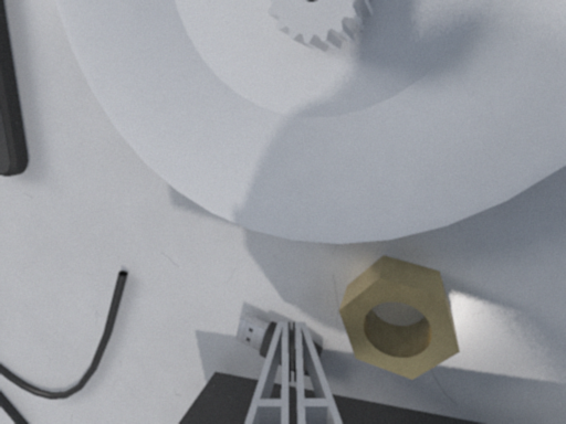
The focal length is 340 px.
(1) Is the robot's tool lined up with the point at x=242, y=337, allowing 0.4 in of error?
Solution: No
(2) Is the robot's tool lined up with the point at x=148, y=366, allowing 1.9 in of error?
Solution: No
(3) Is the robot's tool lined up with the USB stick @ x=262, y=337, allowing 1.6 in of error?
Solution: Yes
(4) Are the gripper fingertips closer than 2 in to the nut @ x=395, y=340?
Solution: Yes
